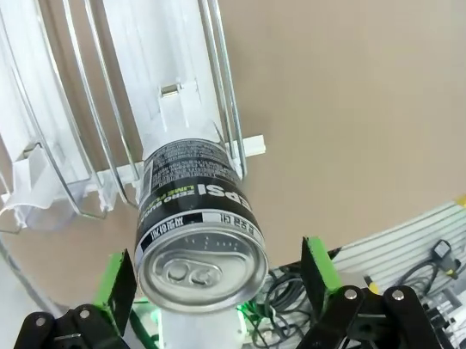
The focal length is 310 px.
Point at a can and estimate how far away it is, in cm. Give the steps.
Location: (201, 261)
Endpoints: (136, 235), (253, 216)
Span in the image = √((253 − 136)² + (235 − 216)²) = 119 px
Real span ≈ 4.9 cm
Depth = focal length × real span ÷ span in the image = 310 × 4.9 ÷ 119 = 12.8 cm
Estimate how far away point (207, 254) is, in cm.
11.9
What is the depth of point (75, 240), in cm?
28.6
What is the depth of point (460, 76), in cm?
25.8
